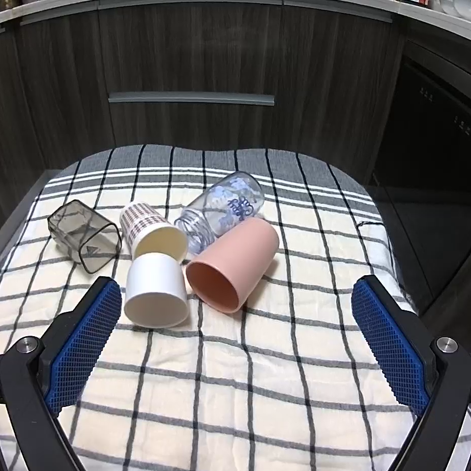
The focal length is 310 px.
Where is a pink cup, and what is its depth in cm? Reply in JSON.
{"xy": [234, 264], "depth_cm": 31.5}
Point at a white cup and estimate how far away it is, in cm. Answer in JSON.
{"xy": [156, 289], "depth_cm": 28.4}
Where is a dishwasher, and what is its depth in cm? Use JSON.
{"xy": [450, 149], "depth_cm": 60.5}
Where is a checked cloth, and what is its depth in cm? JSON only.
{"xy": [232, 378], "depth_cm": 27.4}
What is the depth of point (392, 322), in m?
0.079
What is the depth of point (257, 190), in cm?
42.7
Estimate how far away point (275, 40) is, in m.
0.880
